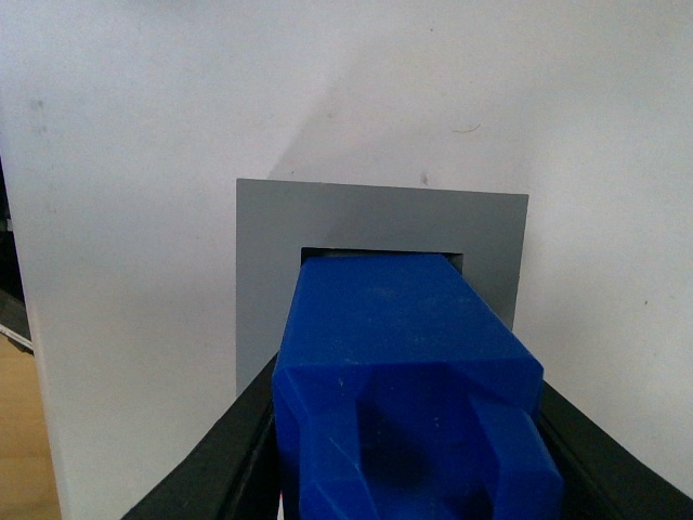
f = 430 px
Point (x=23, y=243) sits 19.6 centimetres from the camera.
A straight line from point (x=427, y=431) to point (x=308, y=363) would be 2.3 centimetres long.
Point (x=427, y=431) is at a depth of 7.1 centimetres.
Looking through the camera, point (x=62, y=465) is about 21.4 centimetres away.
